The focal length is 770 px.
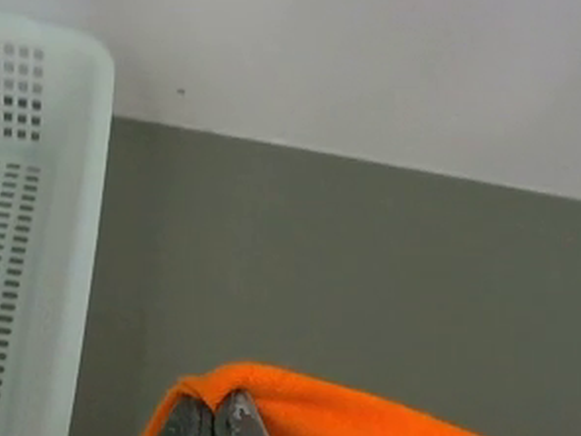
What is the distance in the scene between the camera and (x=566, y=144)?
684mm

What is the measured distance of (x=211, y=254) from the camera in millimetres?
593

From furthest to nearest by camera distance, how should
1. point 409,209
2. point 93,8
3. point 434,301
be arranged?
point 409,209 > point 434,301 > point 93,8

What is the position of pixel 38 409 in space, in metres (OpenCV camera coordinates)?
(-0.137, 0.103, 0.396)

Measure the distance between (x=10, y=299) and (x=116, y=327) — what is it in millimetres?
77

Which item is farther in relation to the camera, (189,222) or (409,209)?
(409,209)

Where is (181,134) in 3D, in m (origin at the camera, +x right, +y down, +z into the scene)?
(-0.093, -0.070, 0.658)

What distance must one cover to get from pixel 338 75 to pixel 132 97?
16.7cm

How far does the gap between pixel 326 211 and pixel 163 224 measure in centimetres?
13.9

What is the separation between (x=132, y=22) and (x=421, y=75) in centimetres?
22.5

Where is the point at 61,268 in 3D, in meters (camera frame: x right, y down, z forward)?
(-0.139, 0.030, 0.454)

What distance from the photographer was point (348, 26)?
585 mm

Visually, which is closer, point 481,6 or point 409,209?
point 481,6

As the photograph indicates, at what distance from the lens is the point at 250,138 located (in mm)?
675

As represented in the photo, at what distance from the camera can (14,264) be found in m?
0.54

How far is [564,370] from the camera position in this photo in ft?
2.03

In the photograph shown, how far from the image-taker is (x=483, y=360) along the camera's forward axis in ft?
1.98

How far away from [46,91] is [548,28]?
36.7cm

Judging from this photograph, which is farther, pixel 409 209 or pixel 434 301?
pixel 409 209

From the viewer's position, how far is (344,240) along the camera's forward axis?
63.6cm

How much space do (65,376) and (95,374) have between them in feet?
0.39

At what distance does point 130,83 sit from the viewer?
62.5cm

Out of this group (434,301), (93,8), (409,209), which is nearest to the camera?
(93,8)
